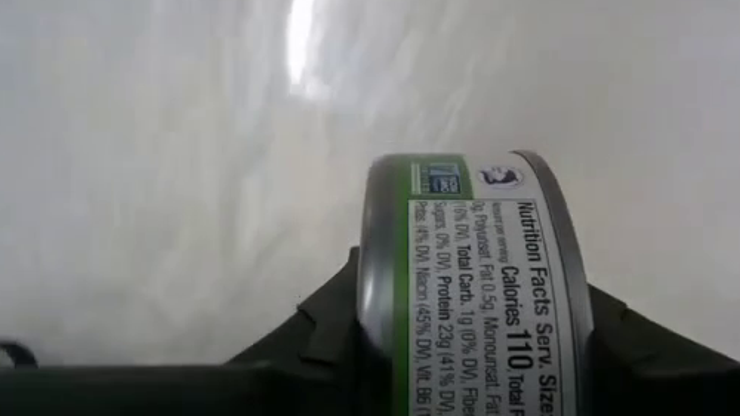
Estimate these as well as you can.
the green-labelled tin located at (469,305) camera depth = 6.8 cm
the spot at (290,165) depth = 21.2 cm
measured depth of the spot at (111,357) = 25.3 cm
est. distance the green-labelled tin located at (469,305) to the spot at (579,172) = 15.3 cm
